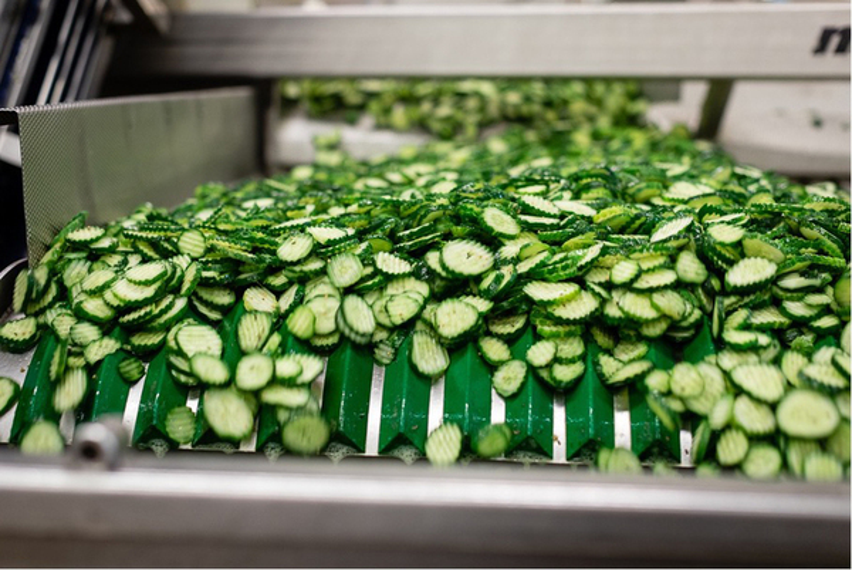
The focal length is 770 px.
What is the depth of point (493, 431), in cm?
53.1
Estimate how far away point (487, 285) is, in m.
0.571
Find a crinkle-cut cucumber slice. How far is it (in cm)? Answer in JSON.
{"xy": [807, 415], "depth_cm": 49.6}
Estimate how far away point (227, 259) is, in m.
0.617
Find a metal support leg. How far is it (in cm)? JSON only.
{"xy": [714, 108], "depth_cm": 118.7}
